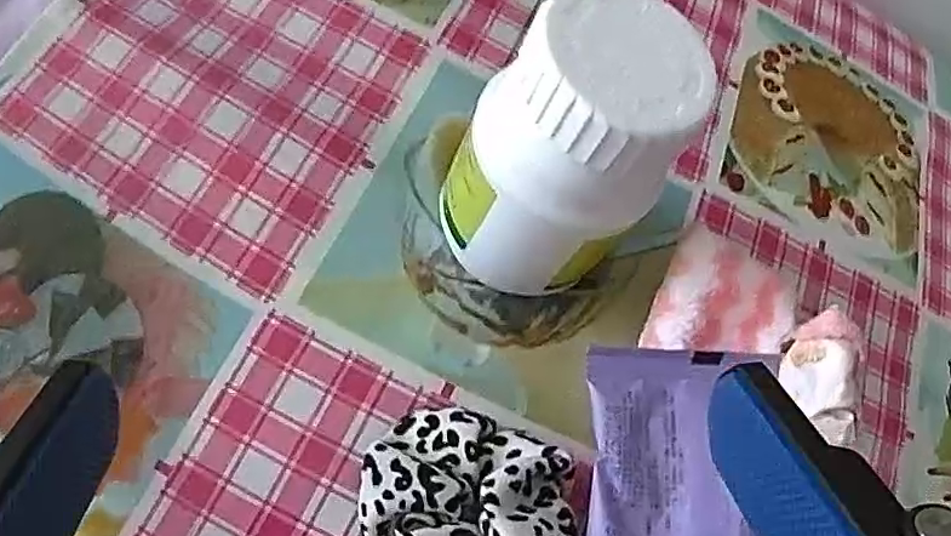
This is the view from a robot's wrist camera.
Q: A curtain is lowered over the photo from its top edge. Which of the purple soft pack near (660, 529) or the ribbed cap near (569, 141) gets covered first?
A: the ribbed cap
Q: Say the purple soft pack near (660, 529) is blown leftward. Does it drift toward the edge or the middle of the image?
A: the middle
